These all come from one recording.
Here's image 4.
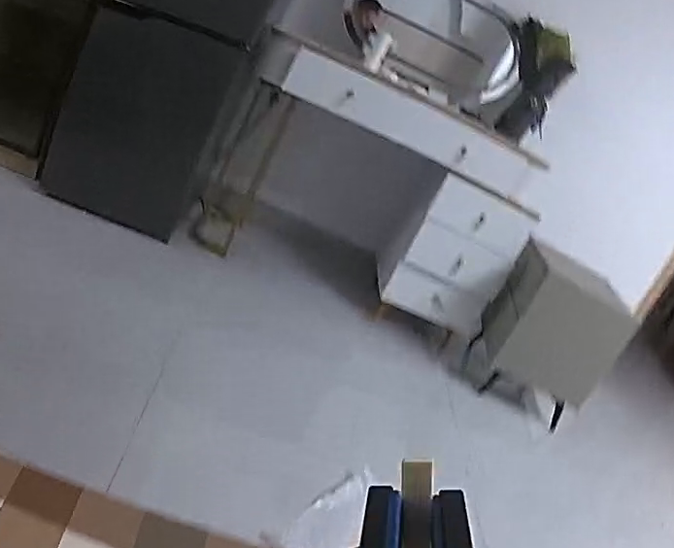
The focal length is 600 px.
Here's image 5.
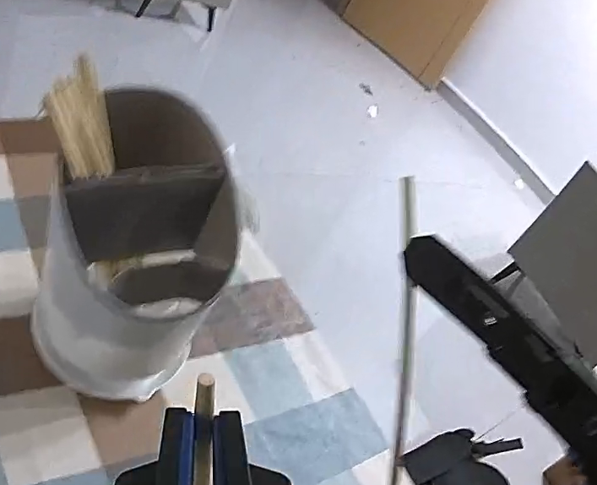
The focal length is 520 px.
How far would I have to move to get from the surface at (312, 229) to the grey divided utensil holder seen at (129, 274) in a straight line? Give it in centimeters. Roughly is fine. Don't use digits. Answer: Ninety-six centimetres.
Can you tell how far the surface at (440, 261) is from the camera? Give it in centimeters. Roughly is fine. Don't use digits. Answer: Seventeen centimetres.
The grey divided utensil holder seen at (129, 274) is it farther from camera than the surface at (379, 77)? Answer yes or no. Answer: No.
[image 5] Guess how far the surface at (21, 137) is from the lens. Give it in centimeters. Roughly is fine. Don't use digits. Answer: Forty-six centimetres.
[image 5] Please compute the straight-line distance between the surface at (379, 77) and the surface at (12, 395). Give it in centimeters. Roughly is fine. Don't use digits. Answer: Two hundred forty centimetres.
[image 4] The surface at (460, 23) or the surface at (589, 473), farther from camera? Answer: The surface at (460, 23).
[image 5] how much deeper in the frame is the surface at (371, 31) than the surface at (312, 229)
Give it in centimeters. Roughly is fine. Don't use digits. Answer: One hundred sixty-seven centimetres.
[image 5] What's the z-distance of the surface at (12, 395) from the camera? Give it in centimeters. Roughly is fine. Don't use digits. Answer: Twenty-nine centimetres.
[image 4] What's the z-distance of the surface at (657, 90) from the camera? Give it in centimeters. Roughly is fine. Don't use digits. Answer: Two hundred one centimetres.
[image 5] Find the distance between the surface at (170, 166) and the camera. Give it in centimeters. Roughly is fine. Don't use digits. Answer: Thirty-one centimetres.
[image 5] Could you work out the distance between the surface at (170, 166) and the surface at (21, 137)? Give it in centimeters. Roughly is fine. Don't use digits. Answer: Twenty-six centimetres.
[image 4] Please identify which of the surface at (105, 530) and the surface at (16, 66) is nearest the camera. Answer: The surface at (105, 530).
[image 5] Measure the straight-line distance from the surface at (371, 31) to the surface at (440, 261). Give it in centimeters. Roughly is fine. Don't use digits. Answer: Three hundred one centimetres.
